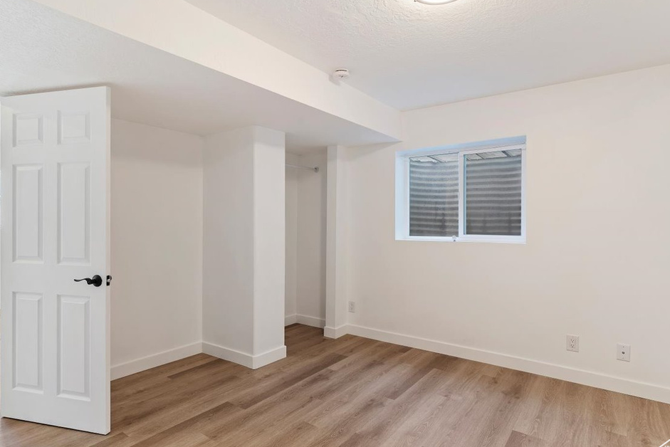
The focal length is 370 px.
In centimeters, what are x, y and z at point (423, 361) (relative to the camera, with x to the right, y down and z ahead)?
(83, 130, 353)

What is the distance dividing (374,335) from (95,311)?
2.82m

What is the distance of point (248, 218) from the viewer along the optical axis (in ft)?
11.0

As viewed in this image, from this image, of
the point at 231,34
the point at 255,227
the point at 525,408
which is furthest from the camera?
the point at 255,227

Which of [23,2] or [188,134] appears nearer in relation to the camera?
[23,2]

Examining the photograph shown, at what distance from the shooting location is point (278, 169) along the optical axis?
3.58 m

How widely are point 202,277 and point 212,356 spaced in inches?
30.6

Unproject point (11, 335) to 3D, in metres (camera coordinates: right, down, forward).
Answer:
(-2.11, 0.73, 2.37)

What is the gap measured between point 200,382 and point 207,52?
8.06ft

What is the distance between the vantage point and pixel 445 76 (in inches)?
117

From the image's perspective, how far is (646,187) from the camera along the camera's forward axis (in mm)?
2821

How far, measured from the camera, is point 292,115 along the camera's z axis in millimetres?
2984

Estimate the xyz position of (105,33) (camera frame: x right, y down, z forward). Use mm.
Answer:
(-1046, -865, 1669)

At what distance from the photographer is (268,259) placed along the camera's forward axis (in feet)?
11.4

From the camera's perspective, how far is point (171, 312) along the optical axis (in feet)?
11.3

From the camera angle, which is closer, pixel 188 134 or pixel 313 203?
pixel 188 134

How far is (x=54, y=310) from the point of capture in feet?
7.53

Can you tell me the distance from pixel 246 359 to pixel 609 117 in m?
3.59

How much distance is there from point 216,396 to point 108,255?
1.30 m

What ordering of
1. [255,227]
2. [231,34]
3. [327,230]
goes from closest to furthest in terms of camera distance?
[231,34]
[255,227]
[327,230]

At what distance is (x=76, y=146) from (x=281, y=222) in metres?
1.80

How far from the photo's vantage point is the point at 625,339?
114 inches
